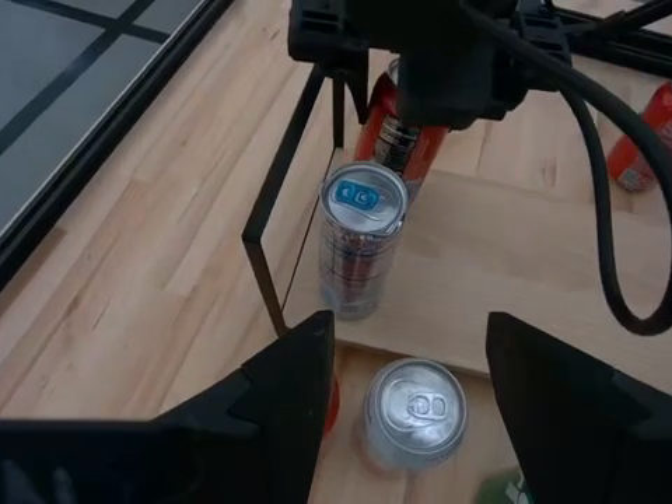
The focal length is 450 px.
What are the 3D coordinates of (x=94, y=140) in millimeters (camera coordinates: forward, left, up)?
(499, 254, 118)

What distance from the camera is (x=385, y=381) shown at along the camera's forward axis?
274 mm

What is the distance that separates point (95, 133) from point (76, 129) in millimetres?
1404

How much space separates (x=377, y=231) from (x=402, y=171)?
0.391 feet

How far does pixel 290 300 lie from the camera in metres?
0.38

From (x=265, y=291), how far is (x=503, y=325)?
0.23 m

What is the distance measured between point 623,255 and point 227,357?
14.91 inches

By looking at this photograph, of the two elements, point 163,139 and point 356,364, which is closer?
point 356,364

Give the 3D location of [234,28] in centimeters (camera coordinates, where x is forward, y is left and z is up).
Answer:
(63.2, 13.7, 30.5)

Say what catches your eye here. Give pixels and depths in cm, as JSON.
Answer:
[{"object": "silver can", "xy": [415, 410], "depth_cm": 26.3}]

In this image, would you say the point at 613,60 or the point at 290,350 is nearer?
the point at 290,350

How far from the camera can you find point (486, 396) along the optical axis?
382mm

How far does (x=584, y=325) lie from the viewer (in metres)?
0.37

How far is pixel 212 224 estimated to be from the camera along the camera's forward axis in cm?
46.8

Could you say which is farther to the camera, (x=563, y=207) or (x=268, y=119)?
(x=268, y=119)

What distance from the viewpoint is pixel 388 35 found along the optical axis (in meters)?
0.20

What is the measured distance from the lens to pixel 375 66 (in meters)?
0.58

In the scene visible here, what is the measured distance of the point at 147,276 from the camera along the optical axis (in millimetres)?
437
